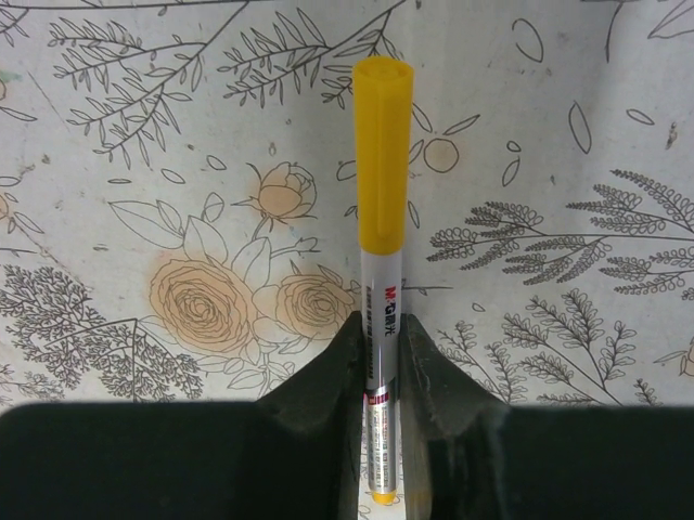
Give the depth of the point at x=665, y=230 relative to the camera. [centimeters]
11.6
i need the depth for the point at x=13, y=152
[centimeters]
15.5
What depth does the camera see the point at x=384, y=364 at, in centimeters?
12.9
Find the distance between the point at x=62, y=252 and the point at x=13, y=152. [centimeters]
3.5
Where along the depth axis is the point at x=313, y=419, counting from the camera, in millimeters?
68
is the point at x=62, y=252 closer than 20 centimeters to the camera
Yes
